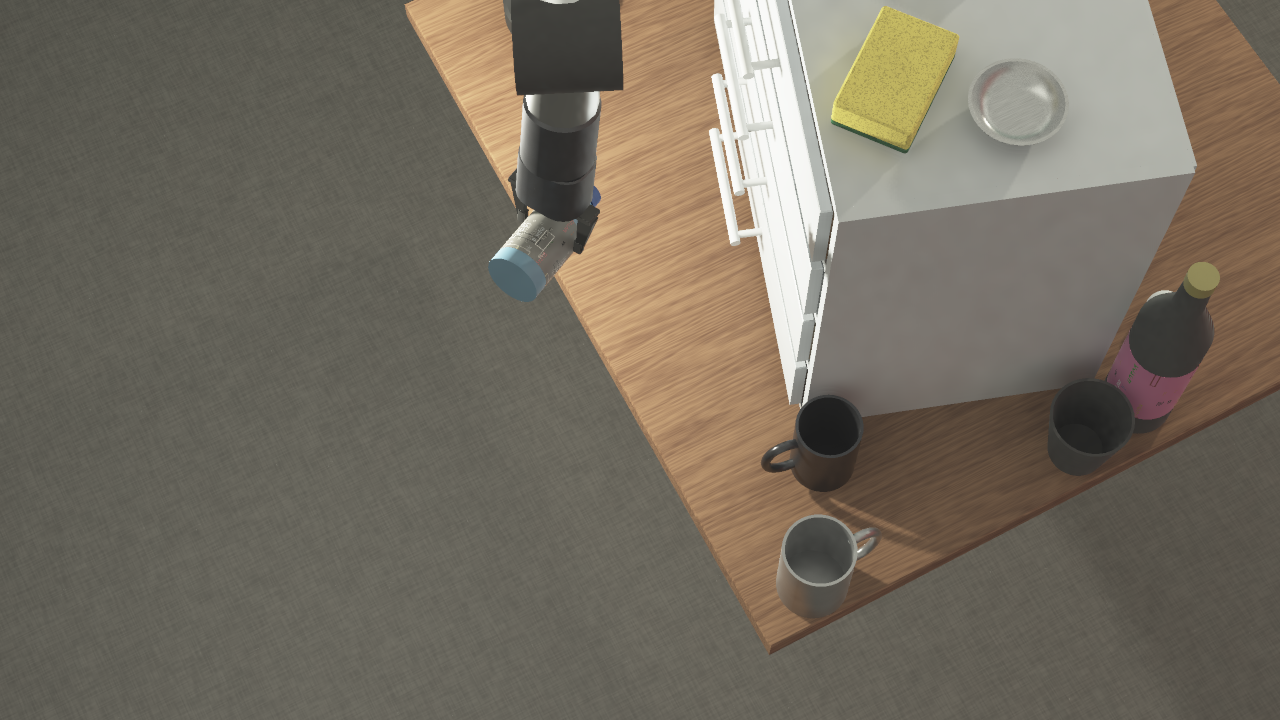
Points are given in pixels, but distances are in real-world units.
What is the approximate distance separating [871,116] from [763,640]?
1.991 ft

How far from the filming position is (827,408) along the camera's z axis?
2.14 meters

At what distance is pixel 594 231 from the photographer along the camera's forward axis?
2.30 meters

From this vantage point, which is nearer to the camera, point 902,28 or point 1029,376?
point 902,28

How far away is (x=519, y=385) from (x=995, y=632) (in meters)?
0.80

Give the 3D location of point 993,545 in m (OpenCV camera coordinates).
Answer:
(0.522, 0.274, 3.076)

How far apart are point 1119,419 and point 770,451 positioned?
363 millimetres

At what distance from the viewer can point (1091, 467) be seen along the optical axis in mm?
2143

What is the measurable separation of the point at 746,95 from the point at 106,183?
149.2 centimetres

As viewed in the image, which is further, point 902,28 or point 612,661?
point 612,661

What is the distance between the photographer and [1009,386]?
2.19 metres

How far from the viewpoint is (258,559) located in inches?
121.05

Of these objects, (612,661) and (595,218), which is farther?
(612,661)

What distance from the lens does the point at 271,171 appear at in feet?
10.95

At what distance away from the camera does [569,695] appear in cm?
299.0

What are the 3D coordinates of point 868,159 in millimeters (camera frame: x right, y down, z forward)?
(198, -173, 1803)

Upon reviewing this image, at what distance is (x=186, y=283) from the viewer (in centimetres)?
325.7
